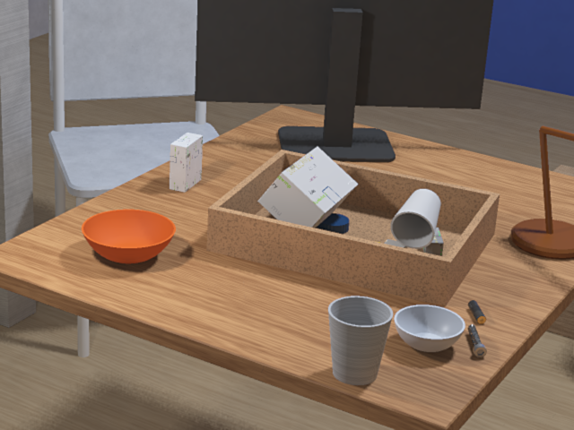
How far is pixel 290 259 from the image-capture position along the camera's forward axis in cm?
202.9

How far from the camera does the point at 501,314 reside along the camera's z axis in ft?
6.359

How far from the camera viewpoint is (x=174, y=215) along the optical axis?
86.77 inches

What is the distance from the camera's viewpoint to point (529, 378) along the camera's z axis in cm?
325.5

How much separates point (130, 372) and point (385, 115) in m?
2.161

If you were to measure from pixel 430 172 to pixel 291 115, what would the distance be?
38.7 centimetres

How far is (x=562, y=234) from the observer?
218.0cm

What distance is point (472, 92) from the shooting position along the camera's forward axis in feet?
8.290

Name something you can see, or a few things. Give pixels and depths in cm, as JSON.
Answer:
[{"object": "battery", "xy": [476, 312], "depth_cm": 191.4}, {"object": "bolt", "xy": [476, 342], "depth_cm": 182.7}]

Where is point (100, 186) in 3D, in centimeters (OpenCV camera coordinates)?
(-44.1, -6.7, 305.2)

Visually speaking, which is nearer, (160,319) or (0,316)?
(160,319)

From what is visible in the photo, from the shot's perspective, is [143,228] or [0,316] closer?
[143,228]

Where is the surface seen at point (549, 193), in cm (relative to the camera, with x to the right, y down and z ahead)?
(44.0, -3.5, 216.9)

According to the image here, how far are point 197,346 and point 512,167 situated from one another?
0.930 meters

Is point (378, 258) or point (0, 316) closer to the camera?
point (378, 258)

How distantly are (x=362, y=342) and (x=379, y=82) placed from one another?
3.016 feet

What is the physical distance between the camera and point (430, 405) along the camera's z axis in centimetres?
169.4

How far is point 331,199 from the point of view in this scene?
6.831 ft
